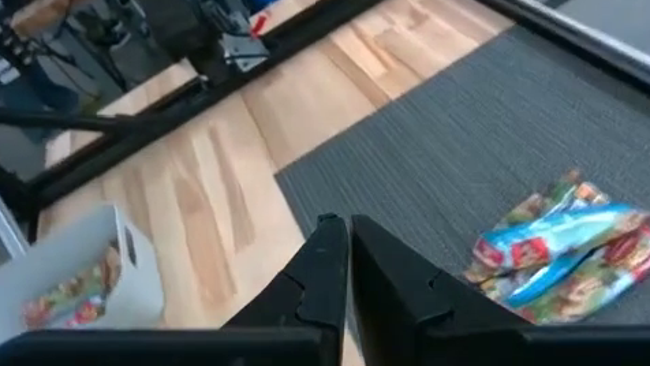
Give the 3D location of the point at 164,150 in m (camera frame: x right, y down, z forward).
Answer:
(-0.245, -0.049, 0.668)

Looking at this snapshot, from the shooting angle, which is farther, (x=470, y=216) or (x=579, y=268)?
(x=470, y=216)

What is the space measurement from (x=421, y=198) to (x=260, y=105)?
0.978 feet

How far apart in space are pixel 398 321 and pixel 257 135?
55.6 centimetres

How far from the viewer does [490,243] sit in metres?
0.351

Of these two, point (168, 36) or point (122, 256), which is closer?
point (122, 256)

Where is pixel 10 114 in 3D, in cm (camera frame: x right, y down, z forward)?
(-42.4, -9.3, 57.8)

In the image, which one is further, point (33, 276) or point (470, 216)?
point (33, 276)

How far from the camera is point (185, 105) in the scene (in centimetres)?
68.3

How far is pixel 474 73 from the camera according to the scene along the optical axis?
0.530m

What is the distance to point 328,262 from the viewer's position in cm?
7.8

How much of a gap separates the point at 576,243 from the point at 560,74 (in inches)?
8.90

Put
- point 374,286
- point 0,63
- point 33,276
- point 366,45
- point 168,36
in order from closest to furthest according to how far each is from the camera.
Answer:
1. point 374,286
2. point 33,276
3. point 168,36
4. point 366,45
5. point 0,63

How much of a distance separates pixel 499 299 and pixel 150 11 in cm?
53.2

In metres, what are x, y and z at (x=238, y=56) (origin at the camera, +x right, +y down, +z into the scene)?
(-0.133, -0.194, 0.668)

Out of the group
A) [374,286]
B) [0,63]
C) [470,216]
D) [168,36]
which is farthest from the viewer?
[0,63]

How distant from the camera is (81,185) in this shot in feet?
2.273

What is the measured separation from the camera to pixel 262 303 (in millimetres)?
65

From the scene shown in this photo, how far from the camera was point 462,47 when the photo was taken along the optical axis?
564mm

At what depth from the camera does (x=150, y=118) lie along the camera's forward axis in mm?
679

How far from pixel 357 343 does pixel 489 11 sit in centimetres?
45.4

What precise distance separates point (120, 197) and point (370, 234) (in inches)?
24.82

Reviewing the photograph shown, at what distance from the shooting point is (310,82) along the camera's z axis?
63.3 cm
